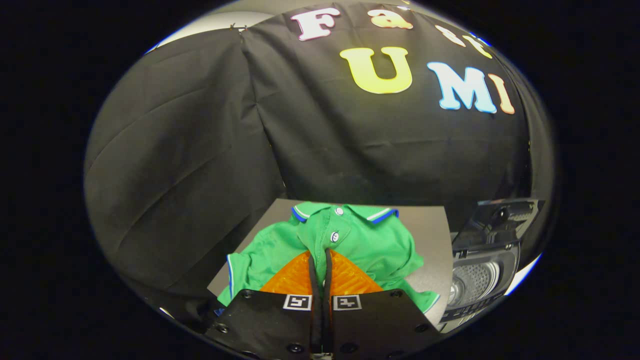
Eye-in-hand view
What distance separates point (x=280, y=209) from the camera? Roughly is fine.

~39 centimetres

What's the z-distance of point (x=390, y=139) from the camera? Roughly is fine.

~70 centimetres

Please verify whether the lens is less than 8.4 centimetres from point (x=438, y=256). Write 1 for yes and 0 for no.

0

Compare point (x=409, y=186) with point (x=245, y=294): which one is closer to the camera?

Point (x=245, y=294)

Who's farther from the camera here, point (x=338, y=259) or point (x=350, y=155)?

Point (x=350, y=155)

